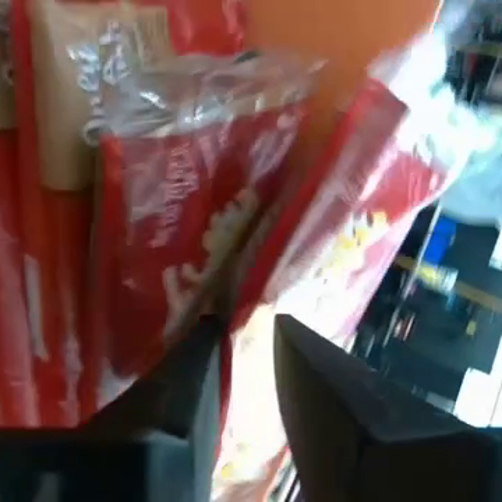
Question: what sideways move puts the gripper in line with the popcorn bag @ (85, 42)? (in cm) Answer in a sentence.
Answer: The side-to-side move that centers the gripper on the popcorn bag @ (85, 42) is 2.9 centimeters left.

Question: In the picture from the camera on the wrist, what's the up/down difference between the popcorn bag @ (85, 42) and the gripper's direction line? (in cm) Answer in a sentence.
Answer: The gripper's vertical error to the popcorn bag @ (85, 42), expressed in its own frame, is 6.2 centimeters up.

